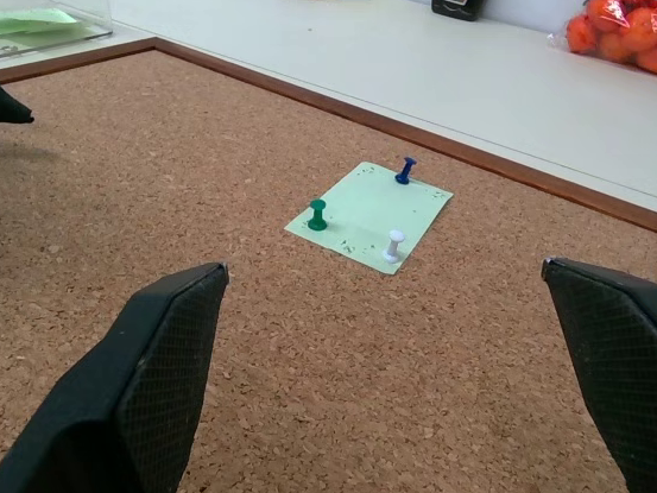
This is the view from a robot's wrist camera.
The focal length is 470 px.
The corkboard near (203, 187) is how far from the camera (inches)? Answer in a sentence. The depth of the corkboard near (203, 187) is 8.5 inches.
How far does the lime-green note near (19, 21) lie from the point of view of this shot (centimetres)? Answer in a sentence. The distance between the lens and the lime-green note near (19, 21) is 35.6 centimetres.
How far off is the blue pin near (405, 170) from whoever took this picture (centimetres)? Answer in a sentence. The range from the camera to the blue pin near (405, 170) is 23.5 centimetres.
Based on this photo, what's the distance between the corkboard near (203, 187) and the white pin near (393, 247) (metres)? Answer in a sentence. Taking depth into account, the corkboard near (203, 187) and the white pin near (393, 247) are 0.092 metres apart.
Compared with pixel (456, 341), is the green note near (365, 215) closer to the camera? Nope.
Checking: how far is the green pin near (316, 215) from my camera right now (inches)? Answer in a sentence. The z-distance from the camera to the green pin near (316, 215) is 7.7 inches.
